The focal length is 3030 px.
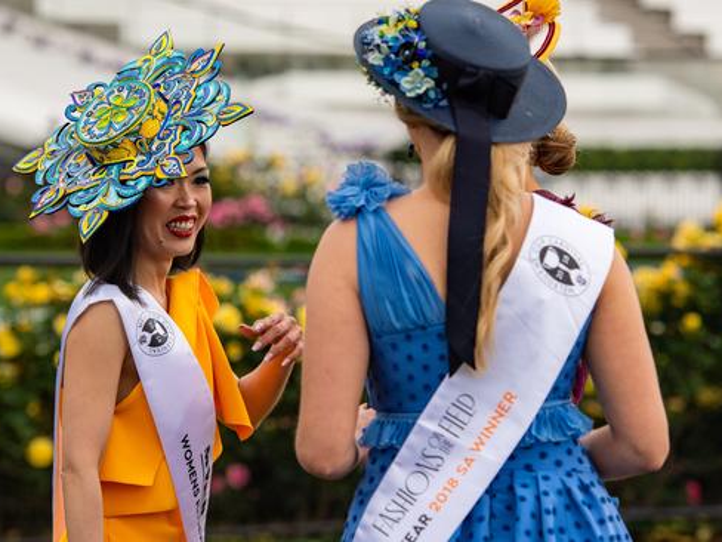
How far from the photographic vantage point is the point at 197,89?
17.8 ft

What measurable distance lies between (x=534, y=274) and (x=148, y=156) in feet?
2.91

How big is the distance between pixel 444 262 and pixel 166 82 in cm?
94

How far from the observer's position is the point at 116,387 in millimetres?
5284

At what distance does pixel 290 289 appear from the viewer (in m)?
10.9

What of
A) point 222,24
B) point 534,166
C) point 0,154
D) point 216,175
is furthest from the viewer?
point 222,24

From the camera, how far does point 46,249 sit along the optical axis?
21366 millimetres

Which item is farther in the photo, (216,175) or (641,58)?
(641,58)

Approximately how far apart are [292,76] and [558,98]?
107ft

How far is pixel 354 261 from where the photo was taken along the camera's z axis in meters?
4.73

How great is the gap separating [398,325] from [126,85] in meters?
0.97

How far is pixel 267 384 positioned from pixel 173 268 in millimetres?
292

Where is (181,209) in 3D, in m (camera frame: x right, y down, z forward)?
(-0.32, -0.11, 5.44)

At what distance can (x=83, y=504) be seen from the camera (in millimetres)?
5146

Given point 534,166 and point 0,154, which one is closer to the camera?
point 534,166

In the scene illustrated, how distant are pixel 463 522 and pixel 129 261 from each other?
2.94 feet

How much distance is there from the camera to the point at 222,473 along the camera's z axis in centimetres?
1060

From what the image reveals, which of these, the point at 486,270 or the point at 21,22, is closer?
the point at 486,270

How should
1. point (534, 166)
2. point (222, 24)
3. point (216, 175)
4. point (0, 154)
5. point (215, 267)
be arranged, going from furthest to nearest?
point (222, 24) → point (0, 154) → point (216, 175) → point (215, 267) → point (534, 166)

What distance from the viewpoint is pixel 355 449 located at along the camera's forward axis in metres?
4.90

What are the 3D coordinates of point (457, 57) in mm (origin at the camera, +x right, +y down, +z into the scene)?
(149, -329, 4669)

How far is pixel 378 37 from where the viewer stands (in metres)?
4.79

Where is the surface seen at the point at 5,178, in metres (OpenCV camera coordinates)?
(-2.91, -0.76, 24.73)
